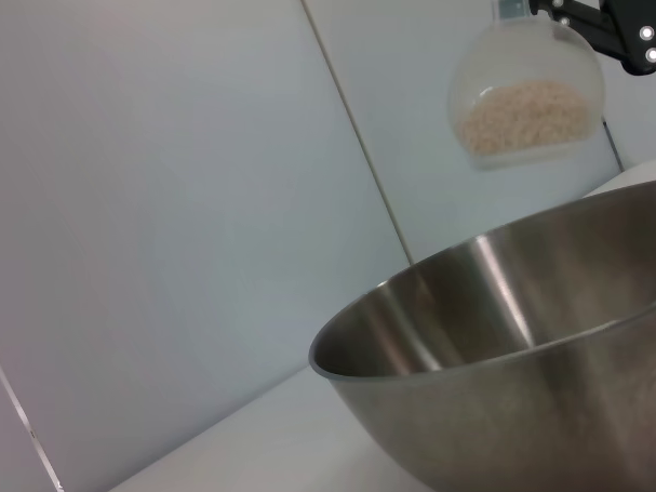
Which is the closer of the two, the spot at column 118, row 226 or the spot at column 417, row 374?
The spot at column 417, row 374.
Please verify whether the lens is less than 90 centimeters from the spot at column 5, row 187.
Yes.
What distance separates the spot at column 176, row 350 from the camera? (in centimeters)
Roughly 58.5 centimeters.
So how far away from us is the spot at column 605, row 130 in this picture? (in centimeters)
Roughly 92.0 centimeters.
